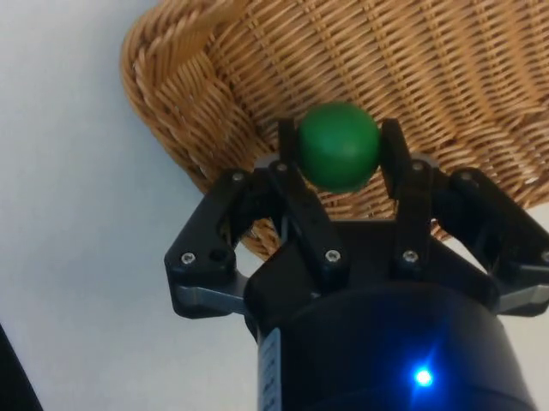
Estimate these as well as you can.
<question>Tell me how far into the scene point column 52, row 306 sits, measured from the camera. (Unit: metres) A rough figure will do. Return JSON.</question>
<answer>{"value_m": 0.43}</answer>
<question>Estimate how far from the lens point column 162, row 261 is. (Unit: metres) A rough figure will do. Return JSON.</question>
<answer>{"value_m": 0.40}</answer>
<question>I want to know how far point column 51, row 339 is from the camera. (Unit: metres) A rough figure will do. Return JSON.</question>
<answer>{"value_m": 0.45}</answer>
